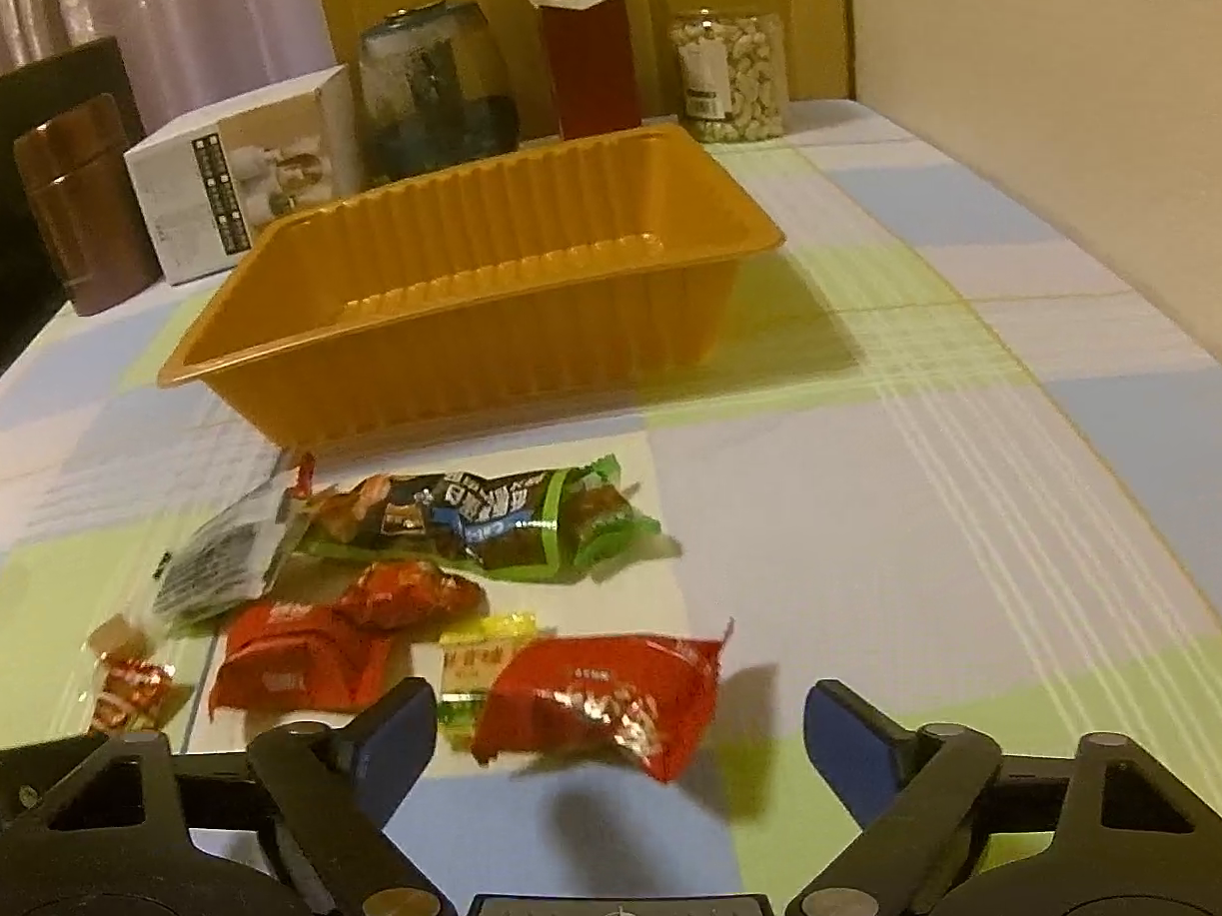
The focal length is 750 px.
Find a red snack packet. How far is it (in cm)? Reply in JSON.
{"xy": [640, 693], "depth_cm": 17.5}
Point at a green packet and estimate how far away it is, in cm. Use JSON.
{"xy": [535, 526], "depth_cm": 24.4}
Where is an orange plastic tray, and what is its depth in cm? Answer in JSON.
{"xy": [541, 224], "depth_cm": 44.1}
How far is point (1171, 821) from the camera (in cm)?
6.3
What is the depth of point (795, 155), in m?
0.54
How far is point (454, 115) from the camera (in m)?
0.54
